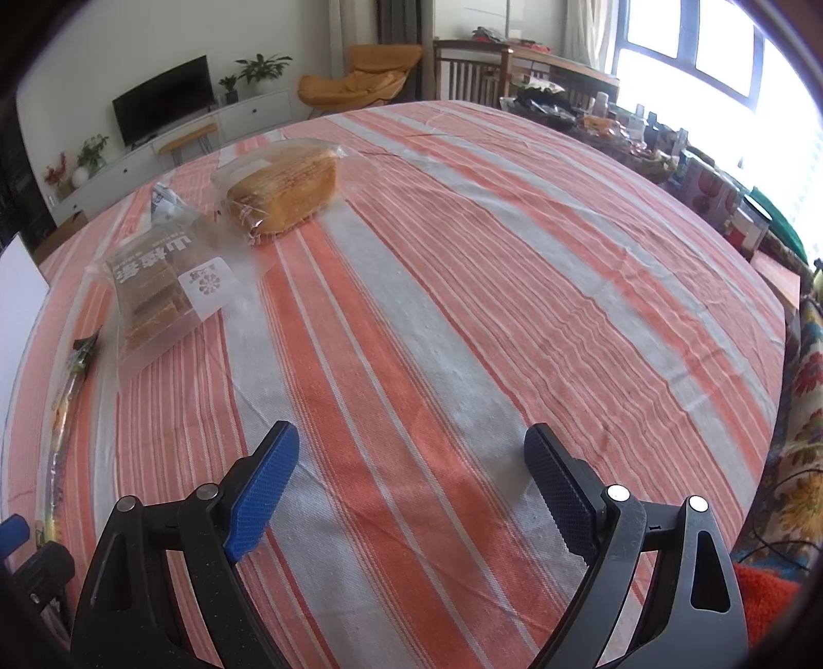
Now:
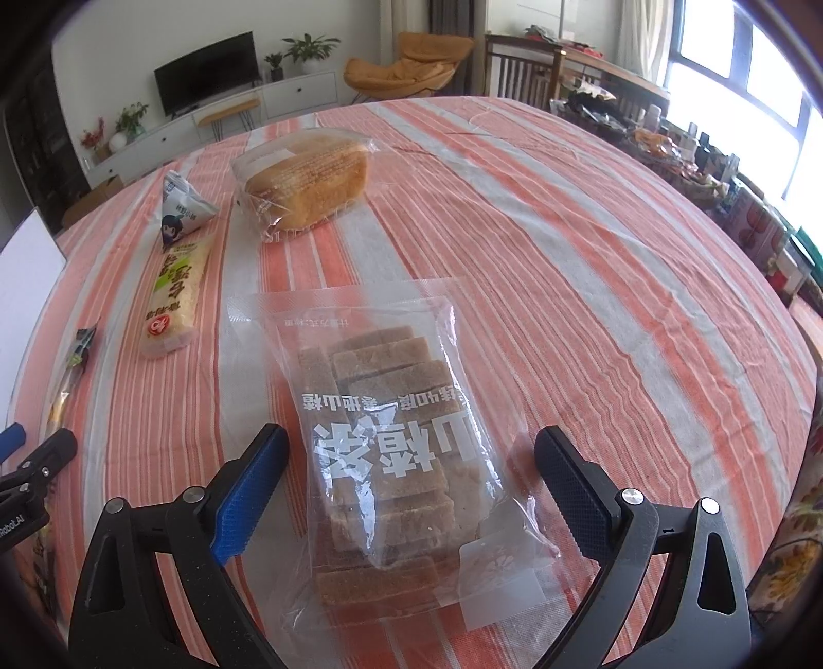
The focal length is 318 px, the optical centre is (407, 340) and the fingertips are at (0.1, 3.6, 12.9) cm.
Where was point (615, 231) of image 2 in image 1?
[568, 203]
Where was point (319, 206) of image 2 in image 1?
[295, 209]
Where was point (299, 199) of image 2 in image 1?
[277, 204]
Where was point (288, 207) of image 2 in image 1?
[268, 211]
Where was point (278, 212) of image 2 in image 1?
[259, 216]
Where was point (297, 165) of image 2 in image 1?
[273, 173]
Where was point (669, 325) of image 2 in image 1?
[626, 273]
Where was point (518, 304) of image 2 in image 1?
[489, 266]
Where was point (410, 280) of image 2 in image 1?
[392, 256]
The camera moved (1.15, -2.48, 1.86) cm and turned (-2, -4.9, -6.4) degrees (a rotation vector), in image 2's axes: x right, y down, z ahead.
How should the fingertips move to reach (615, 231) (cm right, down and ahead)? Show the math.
In image 1: (568, 203)
Lens distortion: large, but it mostly cancels out here
Without the rotation = (568, 203) rotated by (2, 4.9, 6.4) degrees = (623, 204)
Disparity in y = 204 − 231 = -27 px
Pixels from centre = 204 − 340 = -136 px
Depth = (focal length × move down − pixels from centre × move ahead) / disparity = (318 × (-2.48) − (-136) × 1.86) / (-27) = (-788.64 − (-252.96)) / (-27) = -535.68 / (-27) = 19.8 cm
Right of the camera ≈ 16.2 cm
Down from the camera ≈ -8.6 cm
Offset = (right, down, depth) − fingertips = (16.2, -8.6, 19.8) − (0.1, 3.6, 12.9) = (16.1, -12.2, 6.9) cm
Would closing now pinch that exact spot? no
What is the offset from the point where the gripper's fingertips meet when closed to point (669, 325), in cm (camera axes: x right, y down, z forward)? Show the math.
In image 1: (626, 273)
Lens distortion: too large to triangulate
Depth ≈ 14.5 cm
Right of the camera ≈ 16.1 cm
Down from the camera ≈ -0.9 cm
Offset = (right, down, depth) − fingertips = (16.1, -0.9, 14.5) − (0.1, 3.6, 12.9) = (16.0, -4.5, 1.6) cm
Would closing now pinch that exact spot? no
